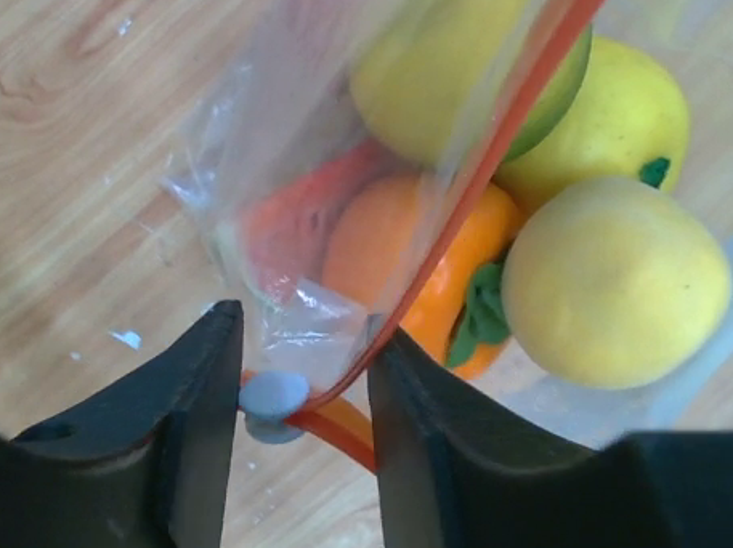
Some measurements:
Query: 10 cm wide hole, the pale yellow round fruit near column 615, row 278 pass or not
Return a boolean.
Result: True
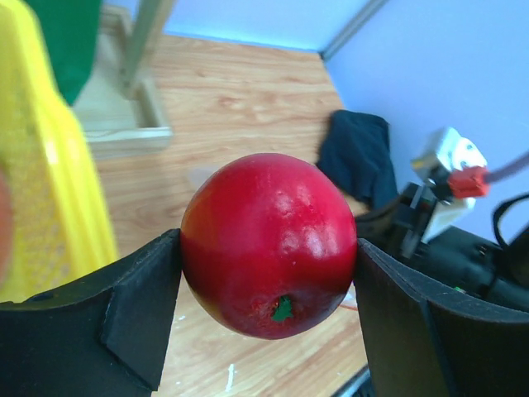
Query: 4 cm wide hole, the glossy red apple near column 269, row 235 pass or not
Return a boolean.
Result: False
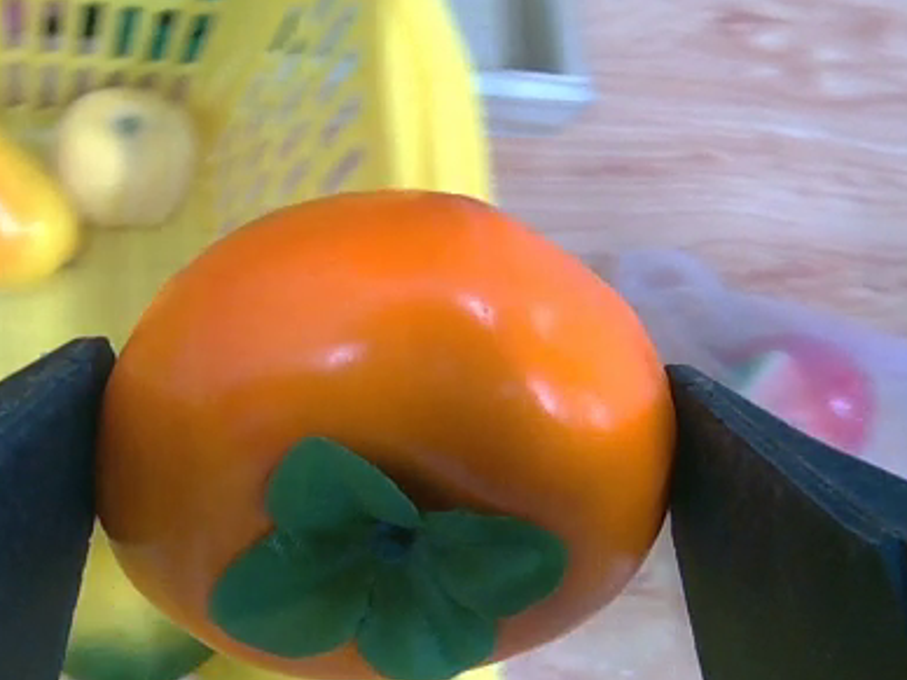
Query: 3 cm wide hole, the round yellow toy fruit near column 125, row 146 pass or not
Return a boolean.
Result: False
